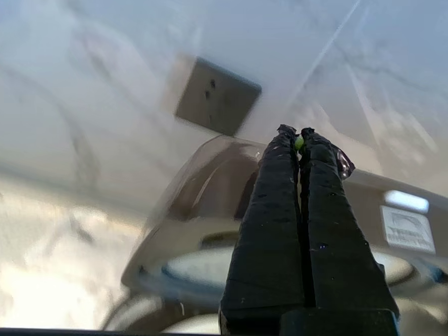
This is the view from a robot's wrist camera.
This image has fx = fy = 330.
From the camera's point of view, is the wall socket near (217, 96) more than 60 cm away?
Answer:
No
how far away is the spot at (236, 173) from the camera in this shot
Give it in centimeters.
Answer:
15.7 cm
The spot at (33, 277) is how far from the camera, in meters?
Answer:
0.502 m
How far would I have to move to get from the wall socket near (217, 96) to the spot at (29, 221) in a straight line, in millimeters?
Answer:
363 mm
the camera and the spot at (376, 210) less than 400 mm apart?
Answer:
Yes
